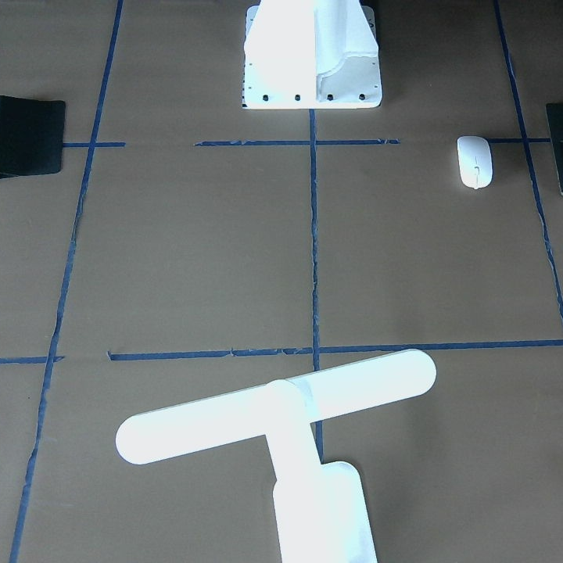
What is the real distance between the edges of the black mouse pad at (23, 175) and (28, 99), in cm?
15.9
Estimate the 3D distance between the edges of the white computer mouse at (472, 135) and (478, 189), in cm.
10.6
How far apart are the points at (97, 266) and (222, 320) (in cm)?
23.1
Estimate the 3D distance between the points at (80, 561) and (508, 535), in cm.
57.1
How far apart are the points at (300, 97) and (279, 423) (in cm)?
73.8
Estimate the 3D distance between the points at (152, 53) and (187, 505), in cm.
84.5
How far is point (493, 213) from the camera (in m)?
0.957
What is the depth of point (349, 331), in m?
0.850
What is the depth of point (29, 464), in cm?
75.2
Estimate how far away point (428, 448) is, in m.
0.782
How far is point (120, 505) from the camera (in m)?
0.735
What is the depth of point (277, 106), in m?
1.019
